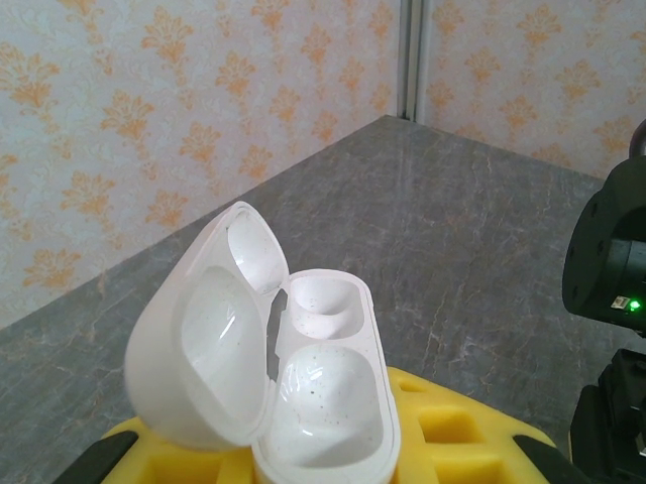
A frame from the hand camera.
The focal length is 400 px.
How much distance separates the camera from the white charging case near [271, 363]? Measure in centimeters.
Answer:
7.2 centimeters
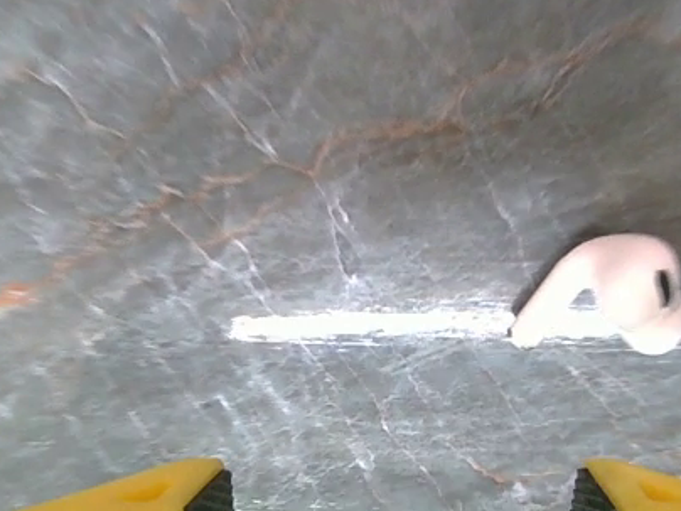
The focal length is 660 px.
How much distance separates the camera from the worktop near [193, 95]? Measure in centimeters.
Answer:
13.1 centimeters
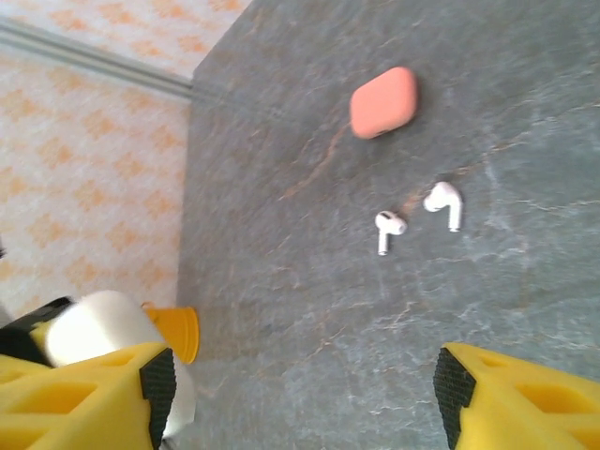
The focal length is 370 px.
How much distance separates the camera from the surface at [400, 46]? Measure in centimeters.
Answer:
29.3 centimeters
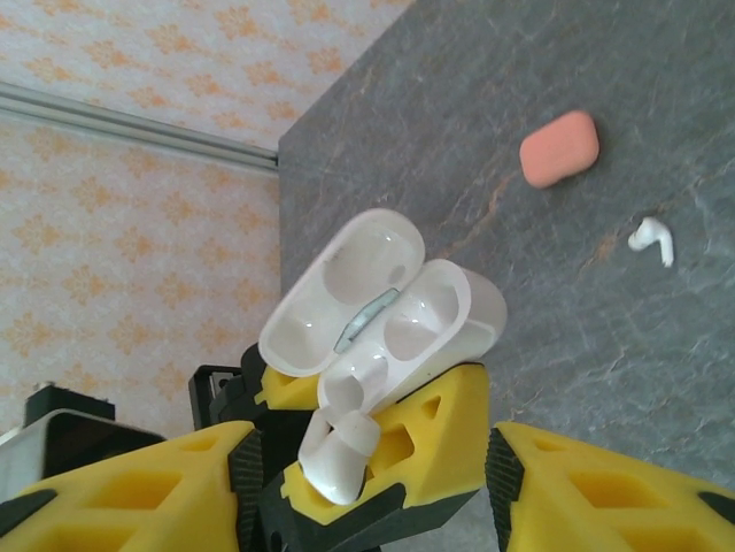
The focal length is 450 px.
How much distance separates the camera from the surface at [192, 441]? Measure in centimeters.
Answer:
7.9 centimeters
